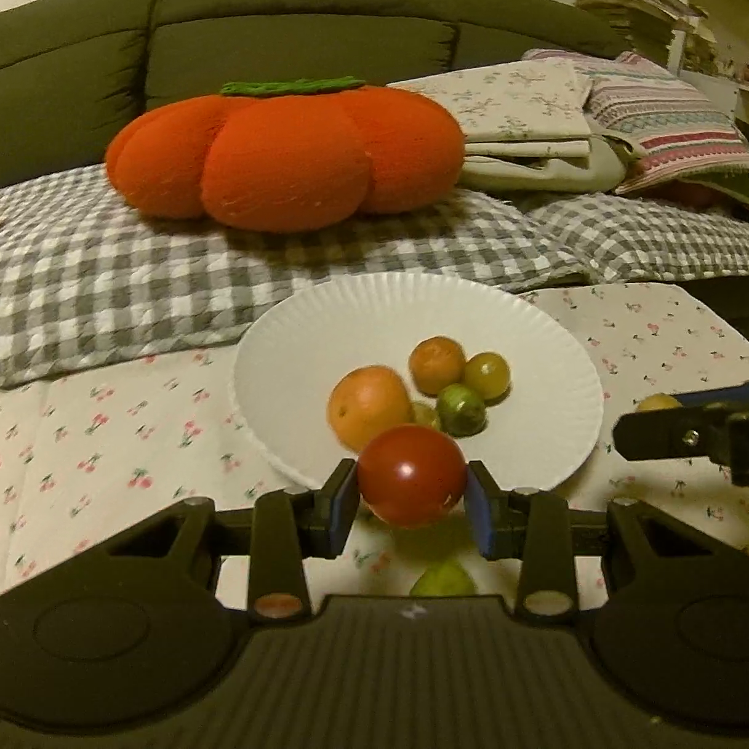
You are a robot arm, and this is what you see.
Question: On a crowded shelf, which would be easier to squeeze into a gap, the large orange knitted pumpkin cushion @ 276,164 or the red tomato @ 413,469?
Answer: the red tomato

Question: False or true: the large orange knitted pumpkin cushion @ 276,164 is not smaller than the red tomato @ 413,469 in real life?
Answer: true

